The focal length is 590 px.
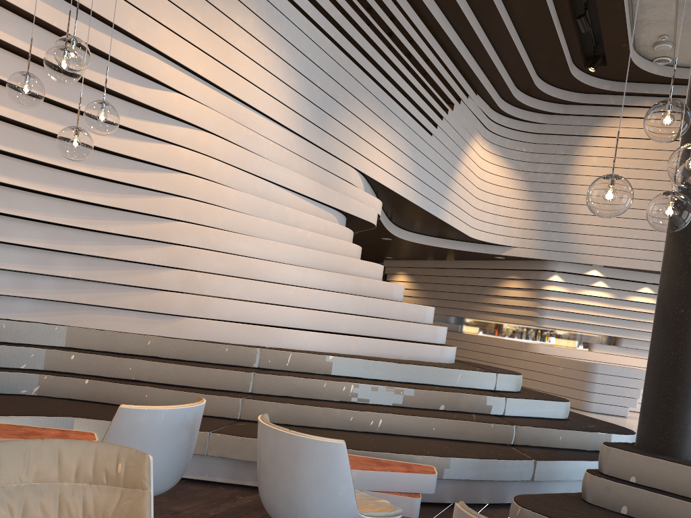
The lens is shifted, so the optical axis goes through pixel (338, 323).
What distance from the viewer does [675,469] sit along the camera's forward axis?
3.27m

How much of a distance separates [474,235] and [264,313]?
272 inches

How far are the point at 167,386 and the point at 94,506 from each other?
2.59m

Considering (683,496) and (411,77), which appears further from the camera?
(411,77)

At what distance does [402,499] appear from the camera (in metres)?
3.54

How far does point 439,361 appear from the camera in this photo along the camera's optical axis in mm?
5635

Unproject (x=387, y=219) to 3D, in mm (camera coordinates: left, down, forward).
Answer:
(-813, -1719, 9849)

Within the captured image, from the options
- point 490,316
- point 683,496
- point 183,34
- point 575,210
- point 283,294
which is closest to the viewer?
point 683,496

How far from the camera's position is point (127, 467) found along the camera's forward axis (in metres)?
1.93

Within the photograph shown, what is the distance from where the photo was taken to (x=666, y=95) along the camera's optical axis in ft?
34.4

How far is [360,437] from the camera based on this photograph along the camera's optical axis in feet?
14.5

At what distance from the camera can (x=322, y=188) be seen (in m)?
6.02

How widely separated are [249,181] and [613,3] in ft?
20.8

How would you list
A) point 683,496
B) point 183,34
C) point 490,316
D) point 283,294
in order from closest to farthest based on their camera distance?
point 683,496
point 183,34
point 283,294
point 490,316

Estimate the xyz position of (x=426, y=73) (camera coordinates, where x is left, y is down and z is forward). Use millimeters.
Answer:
(-1213, -3459, 8245)

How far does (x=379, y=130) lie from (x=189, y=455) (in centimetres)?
524

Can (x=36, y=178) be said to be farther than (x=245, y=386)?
No

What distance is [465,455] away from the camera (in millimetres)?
4300

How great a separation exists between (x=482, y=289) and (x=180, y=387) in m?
9.56

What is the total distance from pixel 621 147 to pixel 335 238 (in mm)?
7569

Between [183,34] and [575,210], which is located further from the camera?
[575,210]

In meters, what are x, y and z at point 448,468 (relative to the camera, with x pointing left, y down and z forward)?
(-0.77, 1.02, 4.19)

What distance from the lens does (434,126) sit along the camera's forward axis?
343 inches
